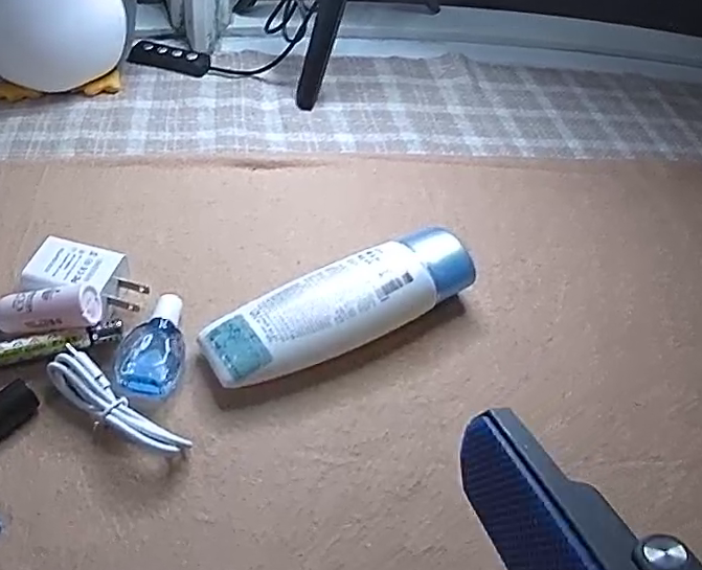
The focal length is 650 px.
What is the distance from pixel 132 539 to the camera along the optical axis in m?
0.24

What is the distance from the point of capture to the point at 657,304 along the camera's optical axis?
0.37 meters

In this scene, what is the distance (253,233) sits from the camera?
0.37 m

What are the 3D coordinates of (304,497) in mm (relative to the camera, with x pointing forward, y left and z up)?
(267, 16, -91)

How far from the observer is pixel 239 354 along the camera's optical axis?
289mm

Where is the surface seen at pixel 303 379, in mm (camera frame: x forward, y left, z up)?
(307, 22, -45)

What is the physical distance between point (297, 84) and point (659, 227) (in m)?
0.29

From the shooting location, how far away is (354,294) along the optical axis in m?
0.31

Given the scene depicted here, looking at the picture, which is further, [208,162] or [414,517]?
[208,162]

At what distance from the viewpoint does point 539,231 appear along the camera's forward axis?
1.326ft

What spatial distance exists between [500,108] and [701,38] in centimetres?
35.6

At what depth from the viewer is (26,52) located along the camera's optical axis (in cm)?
40.1

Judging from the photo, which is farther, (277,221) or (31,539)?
(277,221)

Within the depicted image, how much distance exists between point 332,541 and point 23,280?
19.7cm

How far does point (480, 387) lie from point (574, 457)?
0.199ft

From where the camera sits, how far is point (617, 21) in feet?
2.02

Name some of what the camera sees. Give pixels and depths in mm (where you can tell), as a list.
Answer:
- white charger plug [74,272]: 301 mm
- pink tube [32,309]: 276 mm
- white cable [111,408]

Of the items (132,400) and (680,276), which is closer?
(132,400)
